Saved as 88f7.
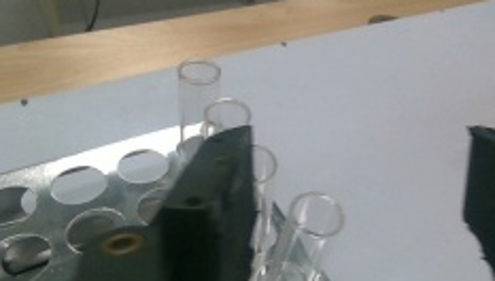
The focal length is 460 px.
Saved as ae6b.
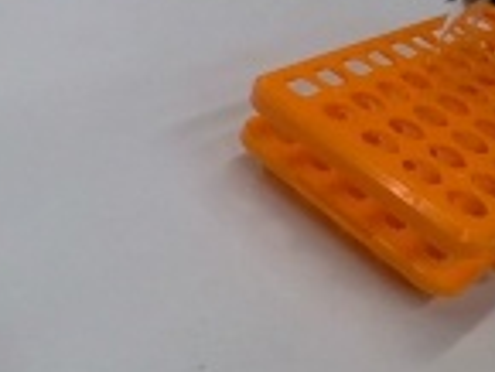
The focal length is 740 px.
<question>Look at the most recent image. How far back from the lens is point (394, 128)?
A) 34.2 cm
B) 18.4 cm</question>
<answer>A</answer>
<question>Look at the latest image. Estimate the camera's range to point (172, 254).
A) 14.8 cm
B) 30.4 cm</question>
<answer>B</answer>
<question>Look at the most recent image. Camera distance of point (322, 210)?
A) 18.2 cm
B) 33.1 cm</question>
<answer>B</answer>
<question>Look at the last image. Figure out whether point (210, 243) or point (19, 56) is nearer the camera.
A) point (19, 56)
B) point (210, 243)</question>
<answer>B</answer>
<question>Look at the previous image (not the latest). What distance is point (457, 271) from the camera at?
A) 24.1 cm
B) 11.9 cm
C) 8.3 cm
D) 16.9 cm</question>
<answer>A</answer>
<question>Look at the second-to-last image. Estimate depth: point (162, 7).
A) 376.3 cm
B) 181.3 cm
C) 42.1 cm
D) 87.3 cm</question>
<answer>B</answer>
